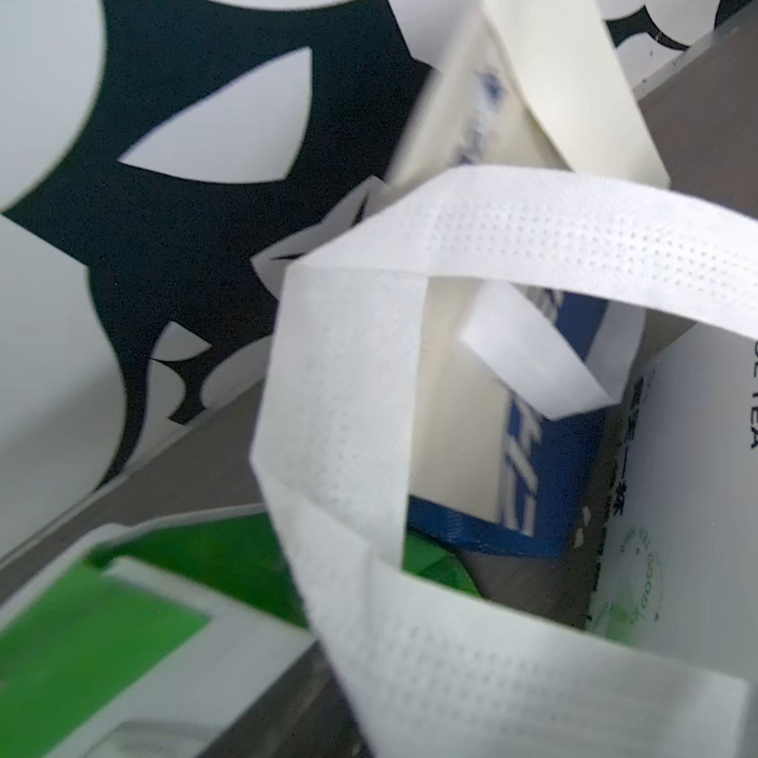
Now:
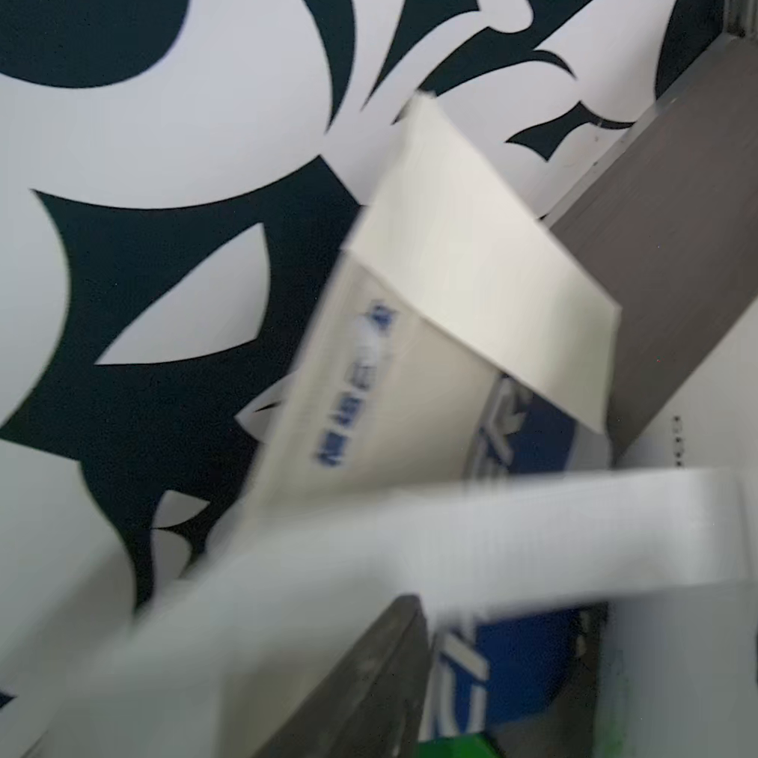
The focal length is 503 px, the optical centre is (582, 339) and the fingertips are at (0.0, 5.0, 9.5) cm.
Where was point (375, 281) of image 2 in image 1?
[495, 46]
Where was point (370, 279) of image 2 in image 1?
[491, 41]
